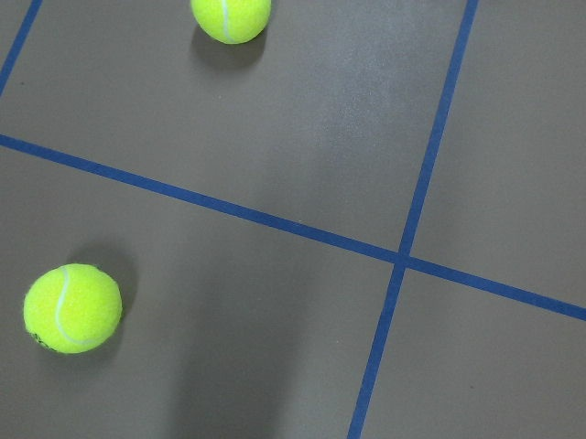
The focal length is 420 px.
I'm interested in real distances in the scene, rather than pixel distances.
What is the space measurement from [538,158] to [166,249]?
0.34m

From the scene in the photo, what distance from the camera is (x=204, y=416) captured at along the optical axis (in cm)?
35.0

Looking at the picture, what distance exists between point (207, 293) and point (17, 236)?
17.9cm

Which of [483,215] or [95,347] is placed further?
[483,215]

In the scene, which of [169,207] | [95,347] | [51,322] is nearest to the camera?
[51,322]

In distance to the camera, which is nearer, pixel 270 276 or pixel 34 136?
pixel 270 276

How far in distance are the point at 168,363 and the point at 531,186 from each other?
0.35 metres

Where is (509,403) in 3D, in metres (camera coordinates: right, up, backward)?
(0.178, -0.153, -0.346)

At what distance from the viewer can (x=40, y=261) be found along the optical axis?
37.3 centimetres

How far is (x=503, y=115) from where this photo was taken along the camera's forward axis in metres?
0.38

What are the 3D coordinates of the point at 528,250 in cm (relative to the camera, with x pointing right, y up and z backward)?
(20.3, -2.8, -36.3)

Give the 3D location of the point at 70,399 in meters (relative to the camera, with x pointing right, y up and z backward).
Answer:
(-0.188, -0.153, -0.356)

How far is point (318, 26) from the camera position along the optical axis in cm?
39.8

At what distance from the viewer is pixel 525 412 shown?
34.4cm

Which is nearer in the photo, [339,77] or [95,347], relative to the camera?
[95,347]

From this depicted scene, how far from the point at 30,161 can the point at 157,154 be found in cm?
11.8

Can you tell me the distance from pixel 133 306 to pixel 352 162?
230 mm

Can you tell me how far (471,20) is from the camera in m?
0.40

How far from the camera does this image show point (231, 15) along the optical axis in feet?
1.14

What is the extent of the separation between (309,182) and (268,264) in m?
0.08

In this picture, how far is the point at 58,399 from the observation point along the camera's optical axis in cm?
35.6

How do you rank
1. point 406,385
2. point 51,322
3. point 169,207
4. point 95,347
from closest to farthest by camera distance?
1. point 51,322
2. point 95,347
3. point 406,385
4. point 169,207

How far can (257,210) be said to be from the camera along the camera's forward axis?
374 millimetres
